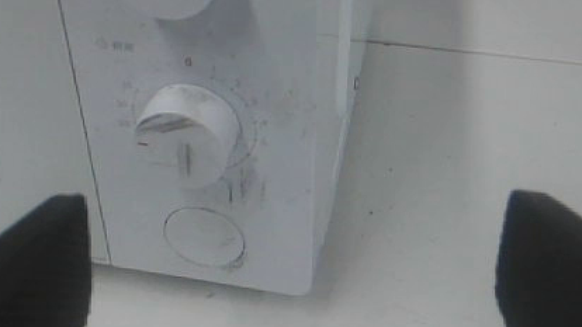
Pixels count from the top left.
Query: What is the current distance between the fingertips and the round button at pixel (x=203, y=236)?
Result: 19.2 centimetres.
